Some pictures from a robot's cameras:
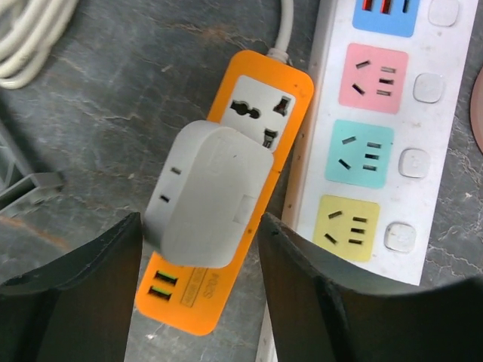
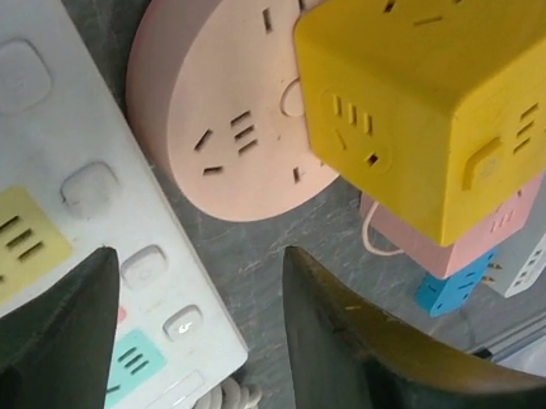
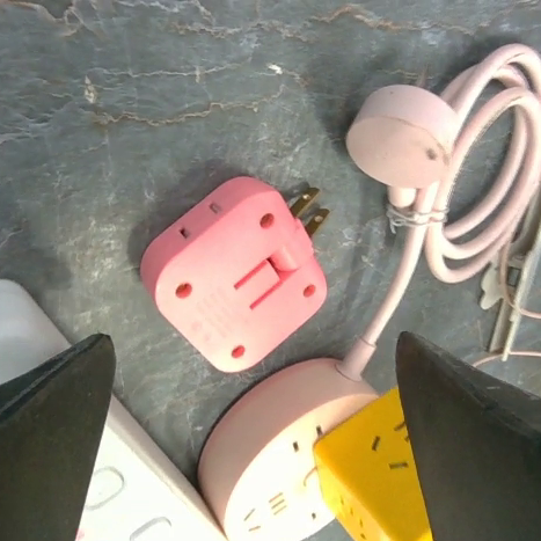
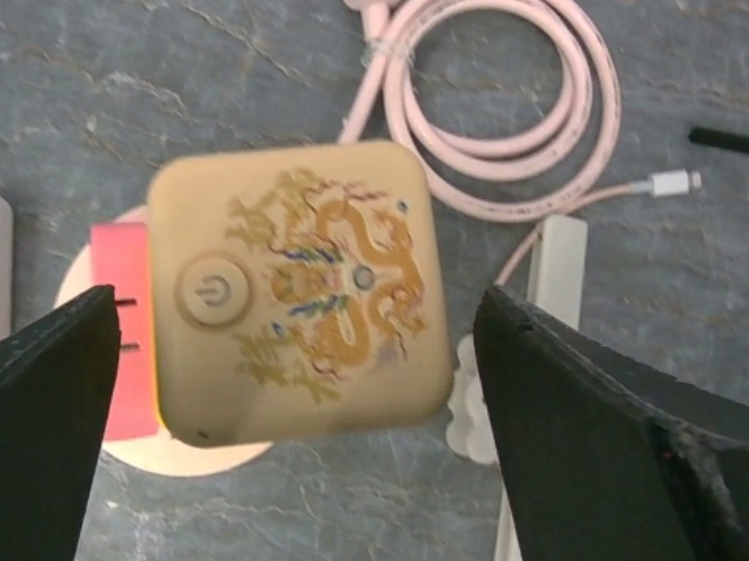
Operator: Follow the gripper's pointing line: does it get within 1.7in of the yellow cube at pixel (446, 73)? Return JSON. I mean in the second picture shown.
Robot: {"result": false}
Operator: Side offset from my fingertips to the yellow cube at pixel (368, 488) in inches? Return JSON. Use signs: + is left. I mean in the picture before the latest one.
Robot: {"left_in": -1.8}
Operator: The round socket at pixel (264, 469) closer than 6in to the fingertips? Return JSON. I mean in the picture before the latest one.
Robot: {"result": true}
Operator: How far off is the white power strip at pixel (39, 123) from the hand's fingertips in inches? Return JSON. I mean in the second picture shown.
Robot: {"result_in": 2.1}
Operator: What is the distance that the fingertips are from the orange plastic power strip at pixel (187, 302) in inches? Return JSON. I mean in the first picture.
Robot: {"result_in": 2.4}
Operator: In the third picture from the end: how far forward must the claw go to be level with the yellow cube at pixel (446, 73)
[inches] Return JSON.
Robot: {"result_in": 1.0}
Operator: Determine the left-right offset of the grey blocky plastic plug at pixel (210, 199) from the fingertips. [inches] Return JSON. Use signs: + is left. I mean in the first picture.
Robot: {"left_in": -0.2}
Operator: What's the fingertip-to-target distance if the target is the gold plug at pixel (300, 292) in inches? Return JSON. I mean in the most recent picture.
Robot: {"result_in": 0.9}
